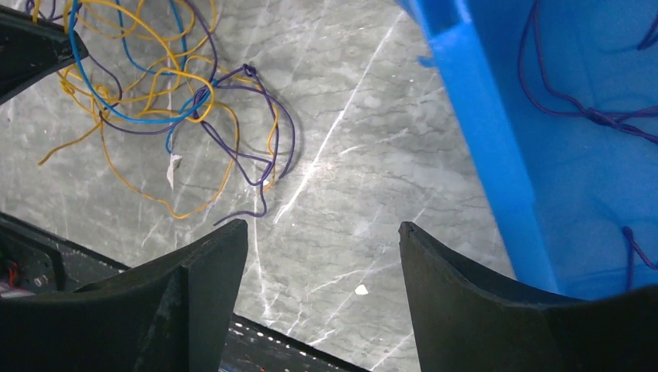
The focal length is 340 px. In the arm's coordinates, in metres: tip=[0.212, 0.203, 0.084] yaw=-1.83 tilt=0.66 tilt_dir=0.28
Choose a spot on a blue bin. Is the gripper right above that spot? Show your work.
Blue bin: pixel (567, 172)
Spot straight below the gripper: (370, 179)
Error right in the image ≈ 0.106 m
Error up in the image ≈ 0.017 m
Image right, in the arm's axes = (cos(yaw), sin(yaw)) = (cos(-1.83), sin(-1.83)) = (-0.256, -0.967)
Image up, in the arm's axes = (-sin(yaw), cos(yaw)) = (0.967, -0.256)
Move = error right × image right + error up × image up = 0.106 × (-0.256, -0.967) + 0.017 × (0.967, -0.256) = (-0.011, -0.107) m
Target = tip + move = (0.212, 0.203) + (-0.011, -0.107) = (0.201, 0.096) m
Distance to move = √((-0.011)² + (-0.107)²) = 0.108 m
Lined up (within 0.02 m)? 0.108 ≥ 0.02, so no
